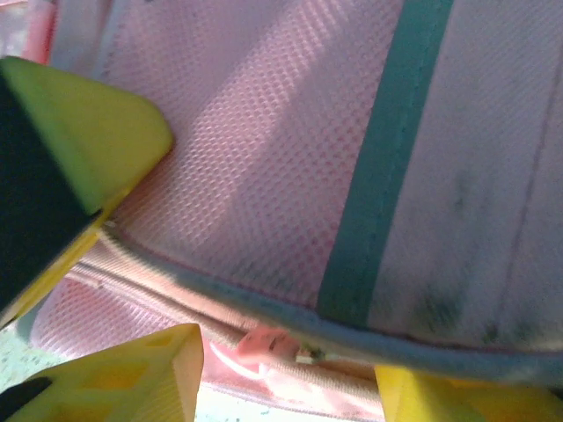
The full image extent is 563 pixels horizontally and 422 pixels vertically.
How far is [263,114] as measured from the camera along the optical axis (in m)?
0.09

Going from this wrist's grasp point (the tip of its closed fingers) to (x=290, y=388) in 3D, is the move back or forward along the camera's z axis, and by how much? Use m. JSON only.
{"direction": "forward", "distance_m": 0.031}

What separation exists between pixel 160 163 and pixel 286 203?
3.9 centimetres

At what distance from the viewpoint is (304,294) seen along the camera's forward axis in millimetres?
76

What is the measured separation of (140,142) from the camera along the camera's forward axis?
8.6 centimetres

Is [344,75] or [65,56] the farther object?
[65,56]

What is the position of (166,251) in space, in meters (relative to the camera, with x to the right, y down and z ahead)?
(-0.030, 0.009, 0.087)

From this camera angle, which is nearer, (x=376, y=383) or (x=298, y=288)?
(x=298, y=288)

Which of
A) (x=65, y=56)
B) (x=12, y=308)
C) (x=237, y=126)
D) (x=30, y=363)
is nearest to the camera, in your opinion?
(x=12, y=308)

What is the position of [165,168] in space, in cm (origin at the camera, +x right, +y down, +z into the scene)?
(-3.2, -1.3, 9.5)

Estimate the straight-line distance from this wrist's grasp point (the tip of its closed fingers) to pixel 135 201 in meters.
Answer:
0.06

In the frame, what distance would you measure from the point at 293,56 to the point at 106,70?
0.198 ft

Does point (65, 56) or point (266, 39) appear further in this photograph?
point (65, 56)

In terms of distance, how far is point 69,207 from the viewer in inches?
2.73

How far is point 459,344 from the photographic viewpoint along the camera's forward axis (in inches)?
2.63

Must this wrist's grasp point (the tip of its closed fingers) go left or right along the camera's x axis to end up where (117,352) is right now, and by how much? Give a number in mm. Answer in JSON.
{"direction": "left", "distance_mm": 37}

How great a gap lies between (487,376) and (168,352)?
0.06m

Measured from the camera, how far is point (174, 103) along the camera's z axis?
0.10 m

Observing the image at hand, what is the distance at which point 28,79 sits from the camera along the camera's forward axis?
0.07m

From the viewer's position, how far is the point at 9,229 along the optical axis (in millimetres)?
64

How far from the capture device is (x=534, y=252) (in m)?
0.07

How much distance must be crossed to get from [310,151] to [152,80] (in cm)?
5.5

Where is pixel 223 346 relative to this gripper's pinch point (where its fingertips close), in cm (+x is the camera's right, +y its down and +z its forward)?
(-2.3, 1.3, 3.0)

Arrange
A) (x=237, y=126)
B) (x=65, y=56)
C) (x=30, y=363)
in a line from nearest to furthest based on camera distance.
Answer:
(x=237, y=126)
(x=65, y=56)
(x=30, y=363)

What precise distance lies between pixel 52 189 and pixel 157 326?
8.2cm

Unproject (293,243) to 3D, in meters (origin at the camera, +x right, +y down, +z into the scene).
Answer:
(0.002, 0.007, 0.079)

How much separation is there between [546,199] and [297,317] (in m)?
0.06
